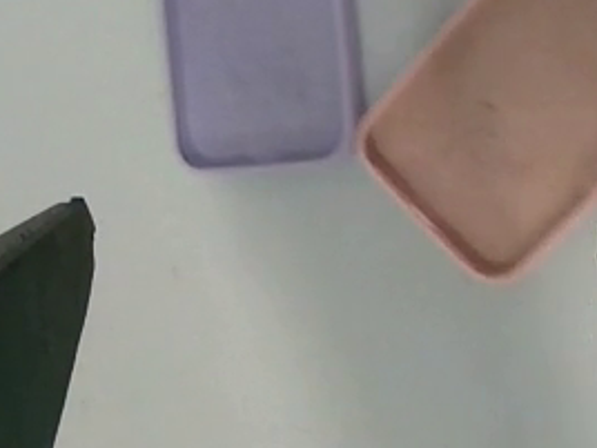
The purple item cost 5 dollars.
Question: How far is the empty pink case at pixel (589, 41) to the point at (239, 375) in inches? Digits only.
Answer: 7.2

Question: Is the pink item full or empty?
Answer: Empty.

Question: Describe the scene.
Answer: Two shallow, case-like items, one purple and one pink, lie near each other on a pale surface. Both are cut off by the edge of the view. A dark gripper part shows at the left.

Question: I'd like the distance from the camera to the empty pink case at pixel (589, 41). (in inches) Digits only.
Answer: 10.6

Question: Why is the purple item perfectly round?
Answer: It isn't; it's rectangular with rounded corners.

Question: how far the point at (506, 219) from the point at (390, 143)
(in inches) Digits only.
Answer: 1.9

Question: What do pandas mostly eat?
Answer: Bamboo.

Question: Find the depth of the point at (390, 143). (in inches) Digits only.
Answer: 11.9

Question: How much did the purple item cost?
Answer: The purple item cost 5 dollars.

